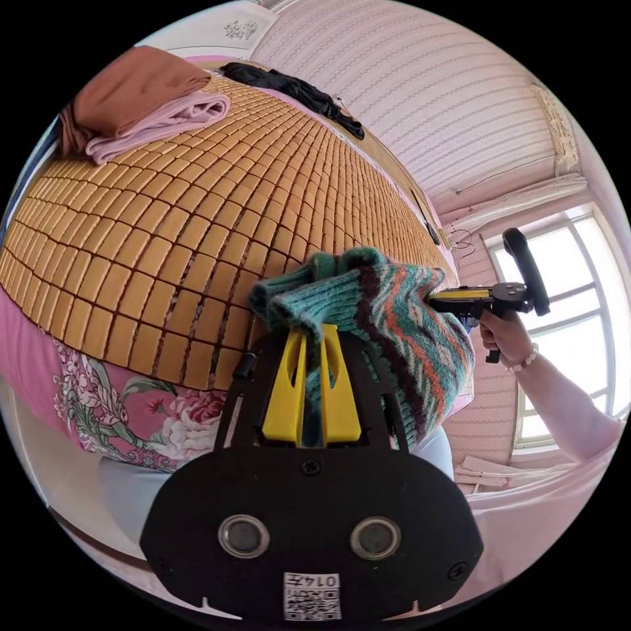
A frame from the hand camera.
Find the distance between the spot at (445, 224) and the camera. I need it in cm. 190.9 cm
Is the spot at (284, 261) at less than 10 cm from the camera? no
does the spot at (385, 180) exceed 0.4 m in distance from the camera yes
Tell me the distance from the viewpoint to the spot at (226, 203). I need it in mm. 208 mm
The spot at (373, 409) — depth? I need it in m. 0.069 m
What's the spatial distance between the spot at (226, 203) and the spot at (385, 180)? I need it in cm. 90.2 cm
